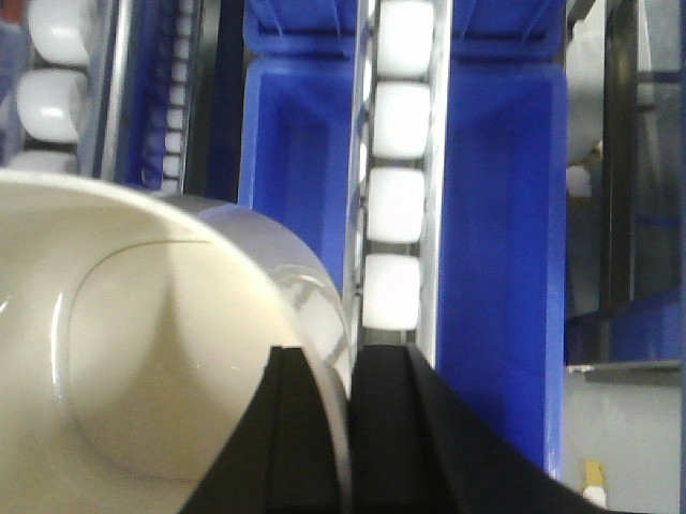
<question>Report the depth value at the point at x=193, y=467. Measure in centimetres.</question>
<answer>16.5 centimetres</answer>
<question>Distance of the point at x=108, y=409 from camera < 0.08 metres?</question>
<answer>No</answer>
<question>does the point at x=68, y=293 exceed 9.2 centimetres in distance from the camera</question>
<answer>Yes</answer>
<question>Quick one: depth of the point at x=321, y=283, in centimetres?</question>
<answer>12.9 centimetres</answer>
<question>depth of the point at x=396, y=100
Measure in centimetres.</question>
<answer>21.5 centimetres</answer>
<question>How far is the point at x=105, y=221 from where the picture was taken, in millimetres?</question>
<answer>153 millimetres</answer>
